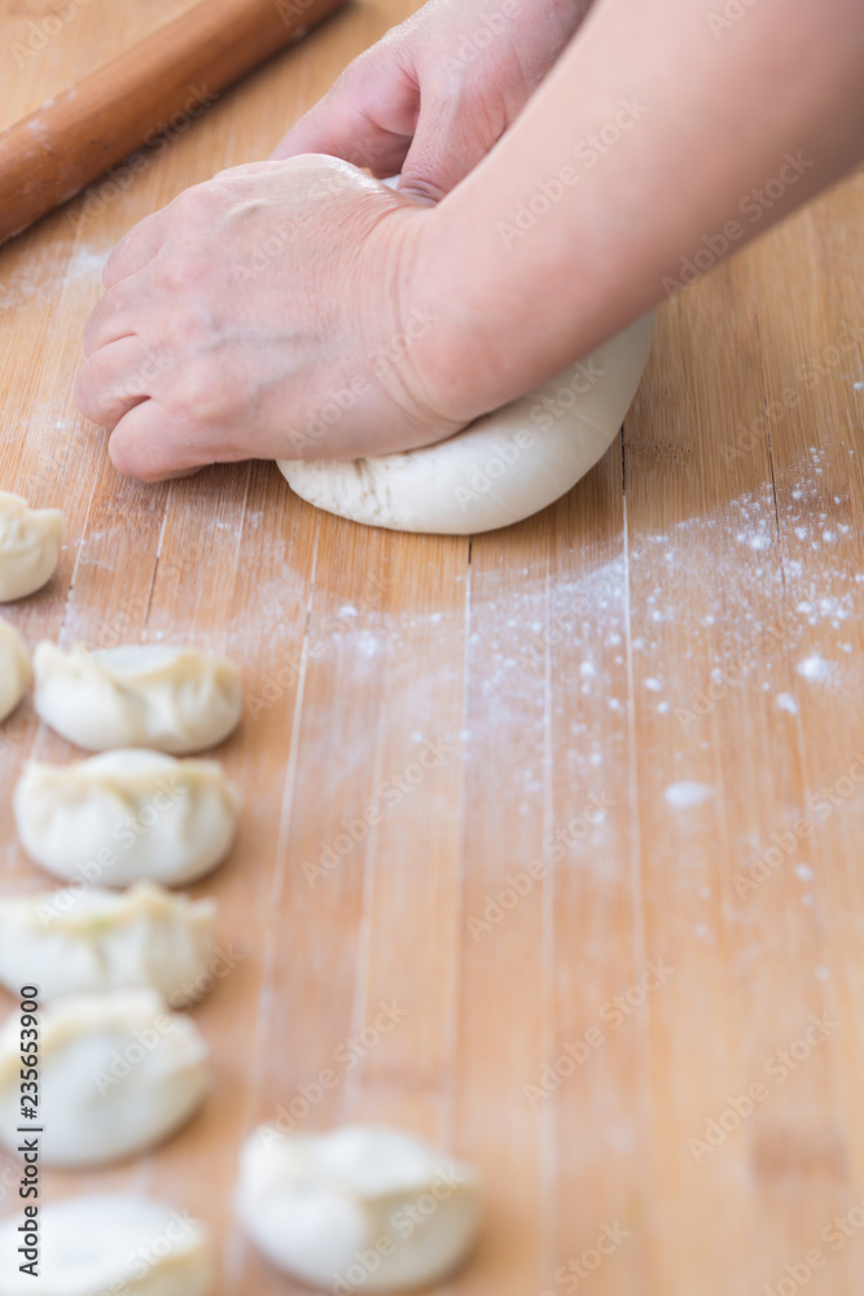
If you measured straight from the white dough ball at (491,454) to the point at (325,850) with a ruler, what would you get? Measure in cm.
15.6
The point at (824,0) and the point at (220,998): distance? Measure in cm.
34.3
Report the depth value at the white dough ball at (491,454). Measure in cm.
64.0
